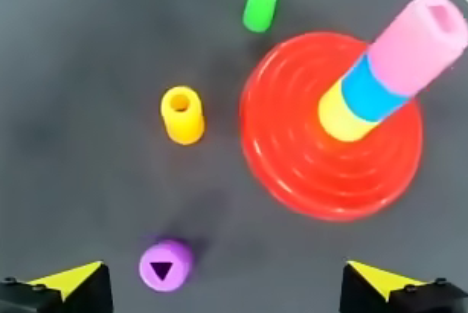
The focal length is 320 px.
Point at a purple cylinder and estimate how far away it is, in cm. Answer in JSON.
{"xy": [166, 263], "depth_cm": 20.0}
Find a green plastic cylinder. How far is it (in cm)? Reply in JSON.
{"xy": [261, 3], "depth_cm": 26.1}
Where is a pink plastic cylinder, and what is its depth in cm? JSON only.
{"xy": [424, 41], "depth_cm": 12.7}
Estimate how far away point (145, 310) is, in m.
0.23
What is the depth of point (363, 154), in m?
0.25
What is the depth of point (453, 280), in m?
0.25
